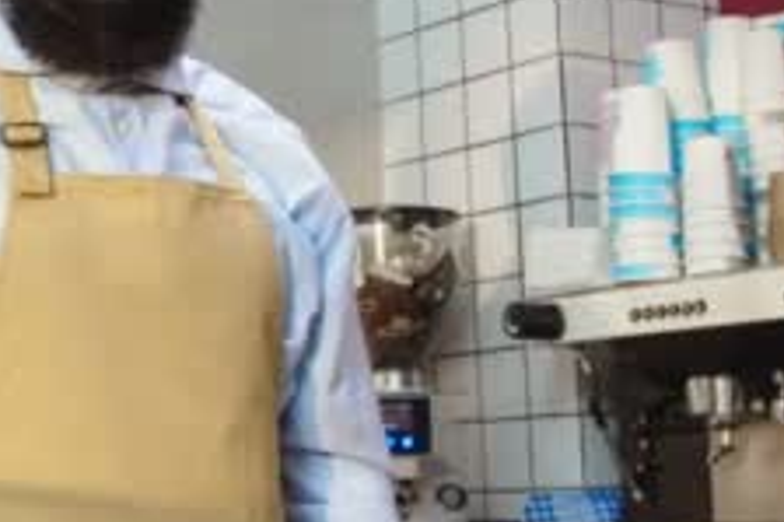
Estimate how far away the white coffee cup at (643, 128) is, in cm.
285.2
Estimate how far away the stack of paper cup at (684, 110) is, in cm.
293.5
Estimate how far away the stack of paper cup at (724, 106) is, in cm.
288.7
